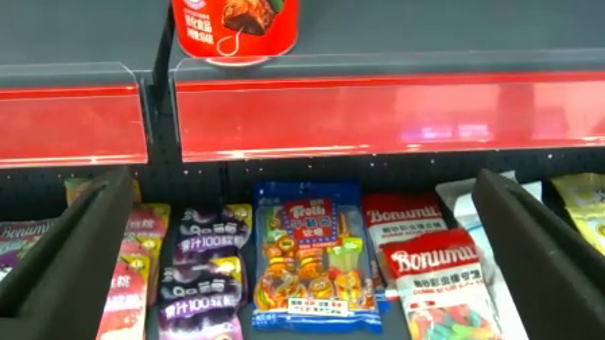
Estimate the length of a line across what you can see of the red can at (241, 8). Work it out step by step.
Physical span ≈ 6.0 cm
Endpoints: (174, 8), (298, 8)
Span in the image = 298 - 174 = 124 px
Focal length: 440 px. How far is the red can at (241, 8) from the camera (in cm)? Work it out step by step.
Distance = focal length · physical span / span in the image = 440 · 6.0 / 124 = 21.3 cm
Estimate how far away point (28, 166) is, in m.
0.23
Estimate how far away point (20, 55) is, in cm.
22.9
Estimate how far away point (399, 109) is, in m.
0.22
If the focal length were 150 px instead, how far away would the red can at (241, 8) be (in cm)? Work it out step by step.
Distance = focal length · physical span / span in the image = 150 · 6.0 / 124 = 7.3 cm
